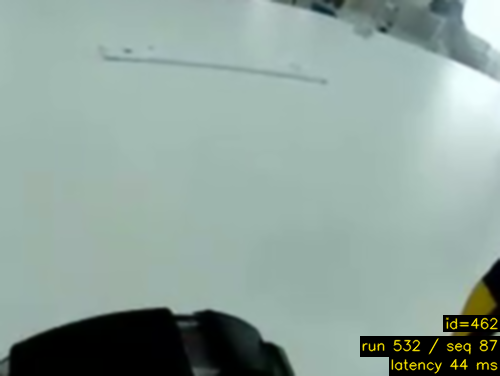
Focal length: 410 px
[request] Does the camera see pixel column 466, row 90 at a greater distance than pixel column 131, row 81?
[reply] yes
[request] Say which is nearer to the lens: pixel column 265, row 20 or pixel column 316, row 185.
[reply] pixel column 316, row 185
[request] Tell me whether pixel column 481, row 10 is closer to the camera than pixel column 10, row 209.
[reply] no
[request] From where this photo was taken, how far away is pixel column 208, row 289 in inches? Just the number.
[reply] 7.9
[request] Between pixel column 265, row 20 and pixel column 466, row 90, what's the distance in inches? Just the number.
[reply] 21.6
